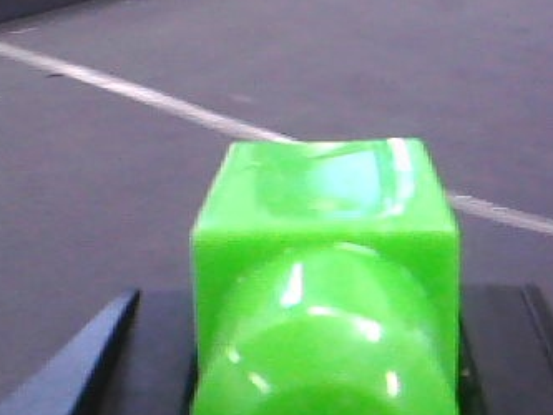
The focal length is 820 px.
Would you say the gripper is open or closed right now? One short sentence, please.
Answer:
It looks open, with its dark sides apart, though its jaws aren't clearly visible.
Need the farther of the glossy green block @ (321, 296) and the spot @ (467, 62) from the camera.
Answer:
the spot @ (467, 62)
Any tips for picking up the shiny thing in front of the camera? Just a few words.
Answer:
Grip its flat sides firmly; it may be slippery.
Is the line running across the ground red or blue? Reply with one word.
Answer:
White
